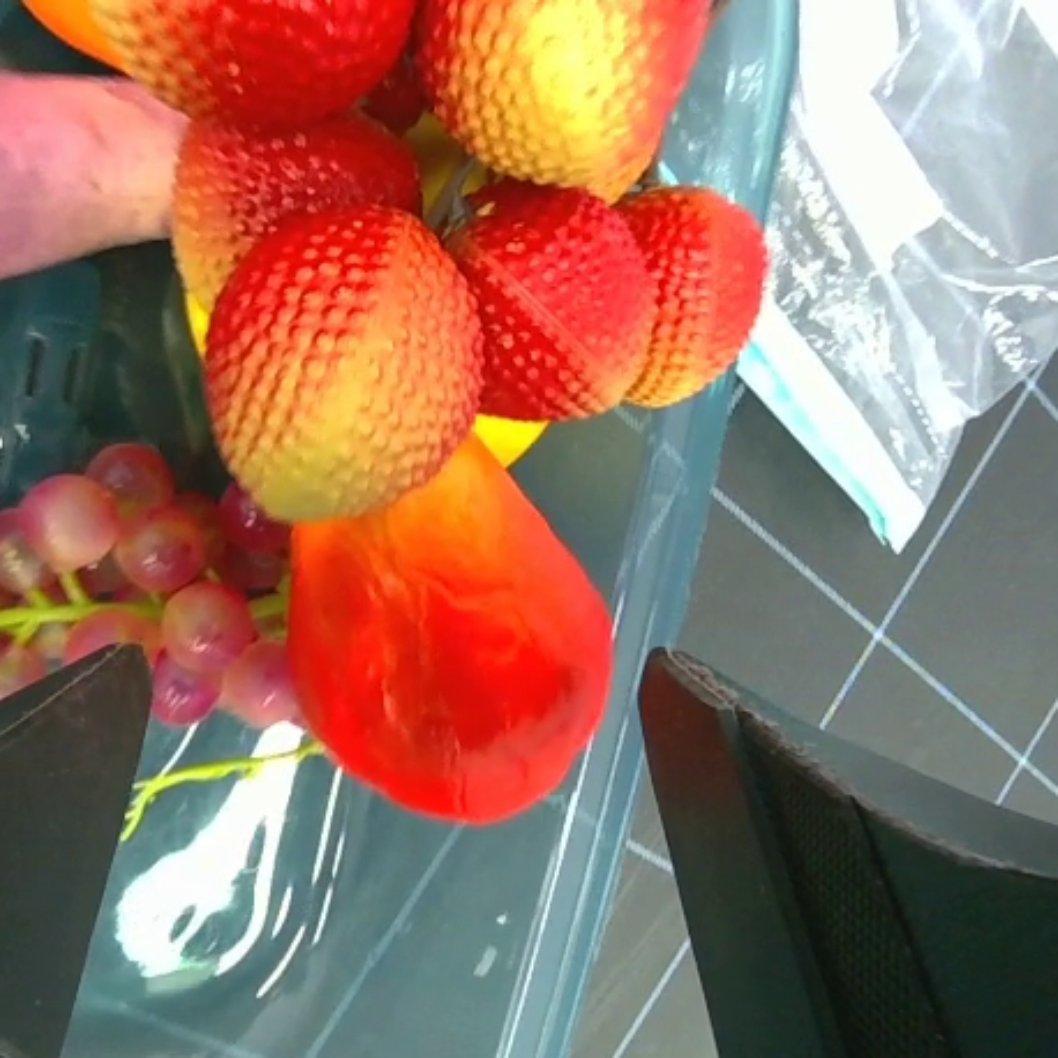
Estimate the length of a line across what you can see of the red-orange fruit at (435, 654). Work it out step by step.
Actual span ≈ 5.7 cm
Opposite edges: (309, 721), (587, 576)
Span in pixels = √((587 - 309)² + (721 - 576)²) = 314 px
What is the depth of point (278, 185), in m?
0.115
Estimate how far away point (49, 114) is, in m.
0.164
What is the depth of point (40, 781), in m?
0.105
